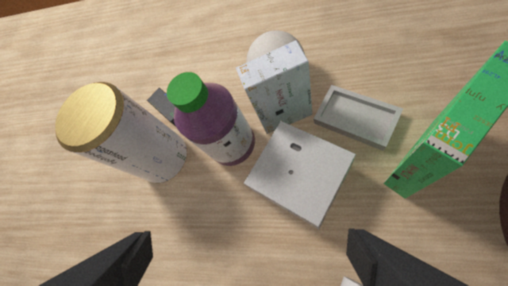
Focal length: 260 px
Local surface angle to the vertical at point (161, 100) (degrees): 90°
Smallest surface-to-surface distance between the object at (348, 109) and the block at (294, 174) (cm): 3 cm
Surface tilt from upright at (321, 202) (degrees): 90°
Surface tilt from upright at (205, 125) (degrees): 34°
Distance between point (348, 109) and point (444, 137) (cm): 14 cm
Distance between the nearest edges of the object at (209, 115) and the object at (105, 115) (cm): 3 cm
